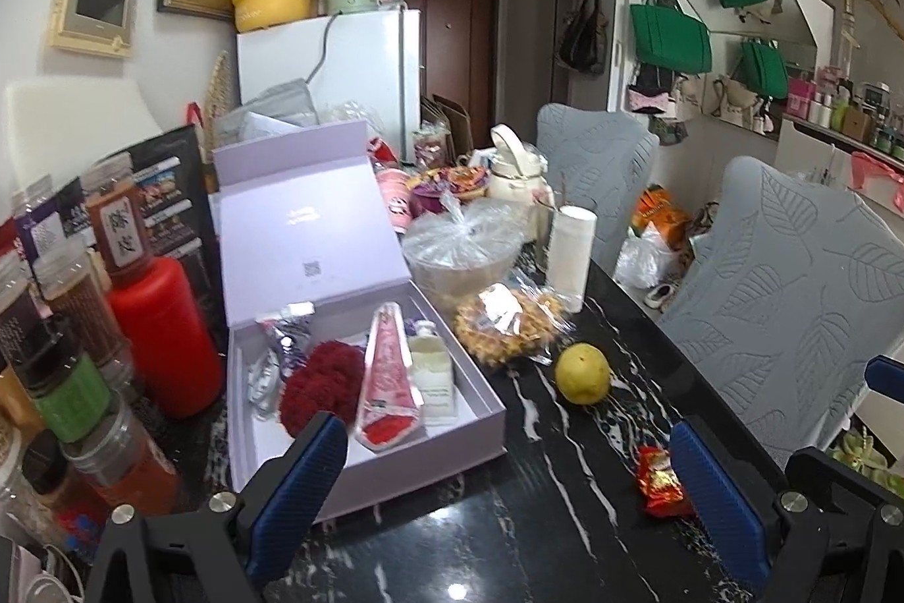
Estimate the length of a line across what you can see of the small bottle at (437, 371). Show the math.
Physical size ≈ 3.9 cm
Edge pixels: (411, 375), (453, 370)
Size in pixels = sqrt((453 - 411)^2 + (375 - 370)^2) = 42 px
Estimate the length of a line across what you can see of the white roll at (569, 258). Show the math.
Physical size ≈ 5.4 cm
Edge pixels: (546, 255), (589, 262)
Size in pixels = sqrt((589 - 546)^2 + (262 - 255)^2) = 44 px
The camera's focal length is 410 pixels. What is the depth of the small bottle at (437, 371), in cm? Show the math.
Distance = focal length * physical size / size in pixels = 410 * 3.9 / 42 = 38.1 cm
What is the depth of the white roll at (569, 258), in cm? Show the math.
Distance = focal length * physical size / size in pixels = 410 * 5.4 / 44 = 50.3 cm
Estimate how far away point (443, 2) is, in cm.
305.0
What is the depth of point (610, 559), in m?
0.250
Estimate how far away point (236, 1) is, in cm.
66.0
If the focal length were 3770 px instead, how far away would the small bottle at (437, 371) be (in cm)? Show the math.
Distance = focal length * physical size / size in pixels = 3770 * 3.9 / 42 = 350.1 cm
